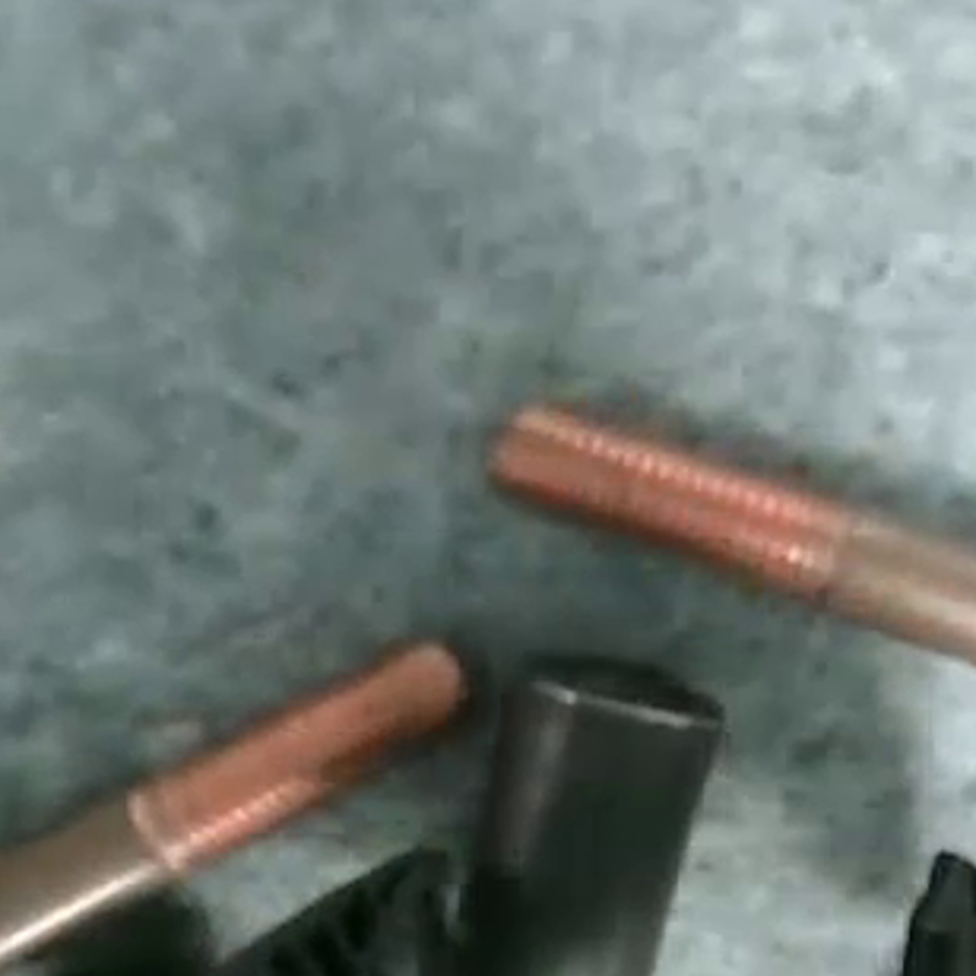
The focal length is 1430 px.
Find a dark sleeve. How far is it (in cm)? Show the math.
Location: (587, 879)
Endpoints: (469, 851), (670, 907)
Size in the image = sqrt((670 - 469)^2 + (907 - 851)^2) = 209 px
True size ≈ 1.6 cm
Depth = focal length * true size / size in the image = 1430 * 1.6 / 209 = 10.9 cm
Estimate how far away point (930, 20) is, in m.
0.117
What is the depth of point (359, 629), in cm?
12.5
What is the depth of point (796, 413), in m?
0.122
